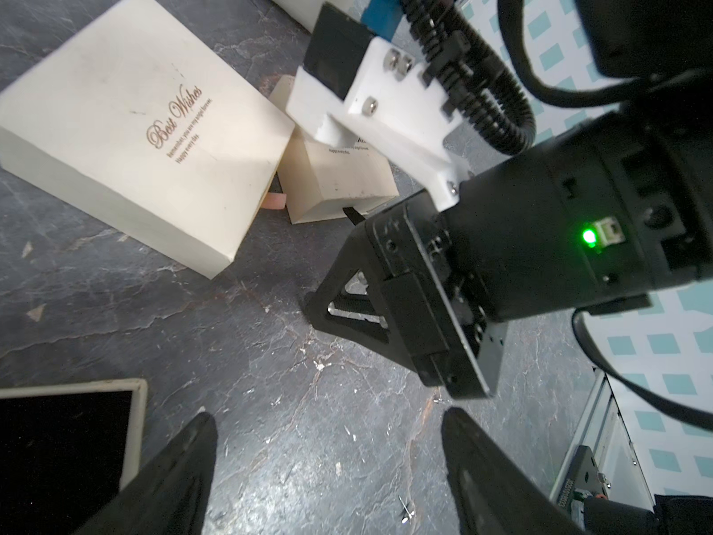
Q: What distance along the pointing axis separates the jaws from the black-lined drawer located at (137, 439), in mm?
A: Around 7mm to go.
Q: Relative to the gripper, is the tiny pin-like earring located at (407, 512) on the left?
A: no
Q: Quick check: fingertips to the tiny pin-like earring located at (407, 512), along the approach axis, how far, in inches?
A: I'd say 1.7in.
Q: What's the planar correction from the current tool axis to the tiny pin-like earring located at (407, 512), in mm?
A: Go 53mm to the right and 141mm down.
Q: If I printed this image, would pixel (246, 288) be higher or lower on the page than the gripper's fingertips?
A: Pixel (246, 288) is higher in the image.
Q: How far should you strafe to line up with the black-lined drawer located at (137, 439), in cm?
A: 6.9cm to the left, roughly.
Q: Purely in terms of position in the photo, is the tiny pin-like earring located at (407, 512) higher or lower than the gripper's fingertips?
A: In the photo, the tiny pin-like earring located at (407, 512) appears lower than the gripper's fingertips.
